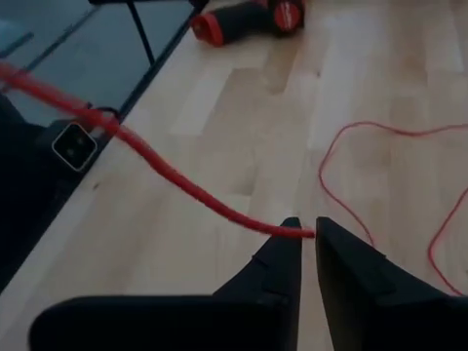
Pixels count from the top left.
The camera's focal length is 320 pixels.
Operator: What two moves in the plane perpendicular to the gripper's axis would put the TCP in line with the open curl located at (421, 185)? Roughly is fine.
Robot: Right 12 cm and down 5 cm
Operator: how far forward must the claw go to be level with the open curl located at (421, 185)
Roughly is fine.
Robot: 17 cm
